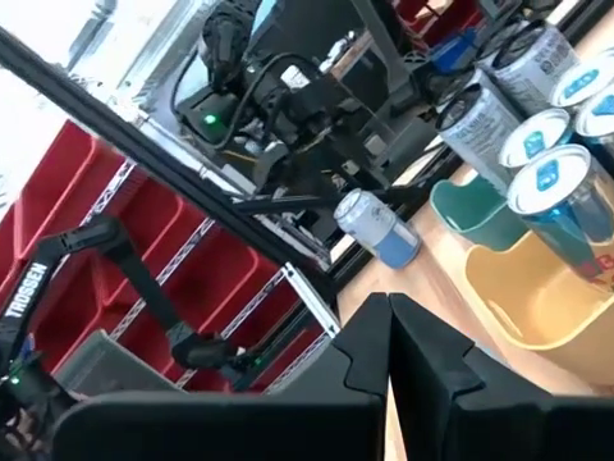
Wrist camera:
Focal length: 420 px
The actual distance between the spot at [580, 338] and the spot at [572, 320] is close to 0.11 meters.
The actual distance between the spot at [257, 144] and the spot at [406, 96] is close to 0.24 meters.
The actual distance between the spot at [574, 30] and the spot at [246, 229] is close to 0.59 meters.
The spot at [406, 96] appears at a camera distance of 0.61 meters.
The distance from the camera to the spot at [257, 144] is 0.54 meters.
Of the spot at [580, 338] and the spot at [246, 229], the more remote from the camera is the spot at [246, 229].
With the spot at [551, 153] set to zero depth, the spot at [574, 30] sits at 0.34 meters.
